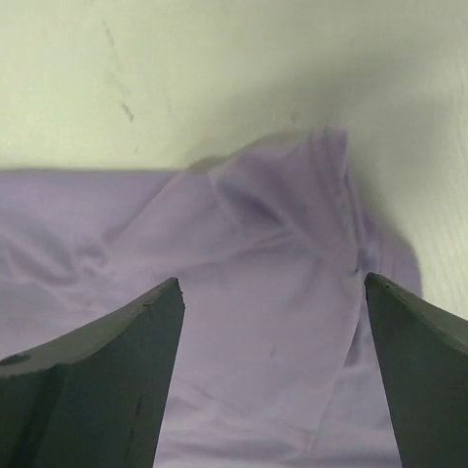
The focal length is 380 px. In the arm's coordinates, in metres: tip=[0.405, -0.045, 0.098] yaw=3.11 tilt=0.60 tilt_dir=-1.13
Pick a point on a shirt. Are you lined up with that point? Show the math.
Shirt: pixel (278, 234)
Spot straight below the gripper: (313, 227)
Error right in the image ≈ -0.021 m
Error up in the image ≈ -0.007 m
Image right, in the arm's axes = (cos(yaw), sin(yaw)) = (cos(3.11), sin(3.11)) = (-1.000, 0.032)
Image up, in the arm's axes = (-sin(yaw), cos(yaw)) = (-0.032, -1.000)
Move = error right * image right + error up * image up = -0.021 * (-1.000, 0.032) + (-0.007) * (-0.032, -1.000) = (0.021, 0.006) m
Goal = tip + move = (0.405, -0.045) + (0.021, 0.006) = (0.426, -0.039) m
Distance to move = sqrt(0.021^2 + 0.006^2) = 0.022 m
Lined up (within 0.02 m)? 0.022 >= 0.02, so no
